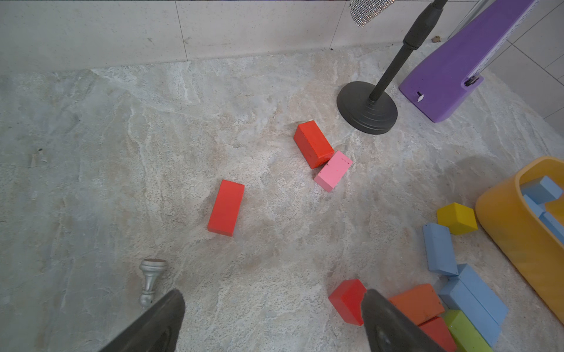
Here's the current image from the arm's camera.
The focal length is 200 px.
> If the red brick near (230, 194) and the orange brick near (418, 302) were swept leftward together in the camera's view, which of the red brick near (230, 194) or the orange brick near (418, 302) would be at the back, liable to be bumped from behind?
the orange brick
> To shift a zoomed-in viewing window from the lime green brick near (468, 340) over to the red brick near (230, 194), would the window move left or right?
left
